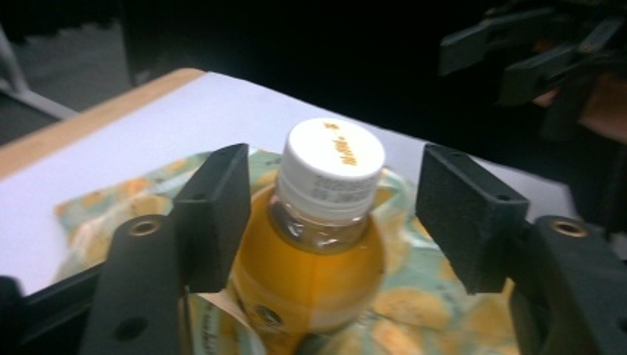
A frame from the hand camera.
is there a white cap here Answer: yes
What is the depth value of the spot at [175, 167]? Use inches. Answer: approximately 10.6 inches
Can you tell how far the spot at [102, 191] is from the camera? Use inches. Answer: approximately 9.7 inches
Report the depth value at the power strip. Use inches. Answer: not in this picture
